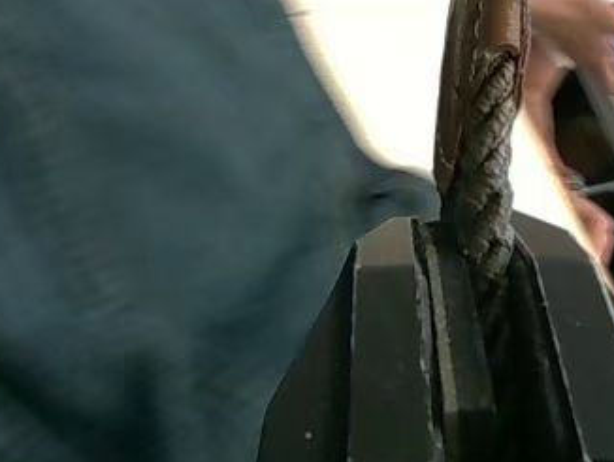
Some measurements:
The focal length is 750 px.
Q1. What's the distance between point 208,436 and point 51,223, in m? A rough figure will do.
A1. 0.07 metres

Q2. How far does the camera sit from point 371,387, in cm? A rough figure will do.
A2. 6 centimetres

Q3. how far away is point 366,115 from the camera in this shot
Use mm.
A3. 392 millimetres

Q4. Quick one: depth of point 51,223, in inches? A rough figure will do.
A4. 8 inches

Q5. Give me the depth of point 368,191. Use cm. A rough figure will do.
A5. 34 centimetres

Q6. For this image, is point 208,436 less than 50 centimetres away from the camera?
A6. yes

